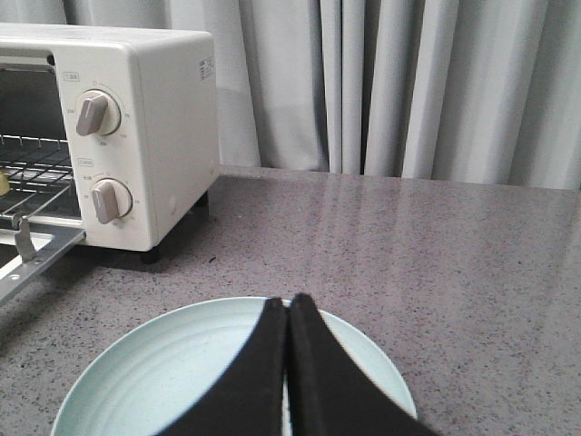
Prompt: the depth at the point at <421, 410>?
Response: 28.7 centimetres

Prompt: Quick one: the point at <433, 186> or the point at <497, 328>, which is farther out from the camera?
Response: the point at <433, 186>

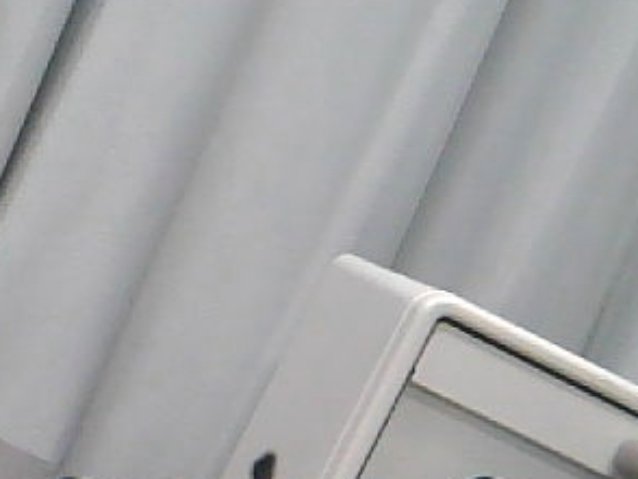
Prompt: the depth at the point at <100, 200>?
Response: 67.6 centimetres

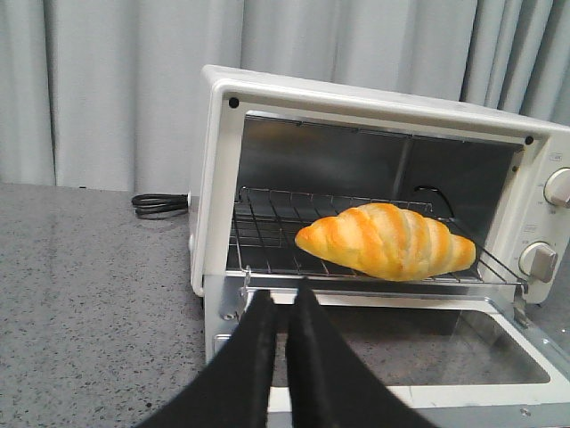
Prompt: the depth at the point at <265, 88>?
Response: 32.2 centimetres

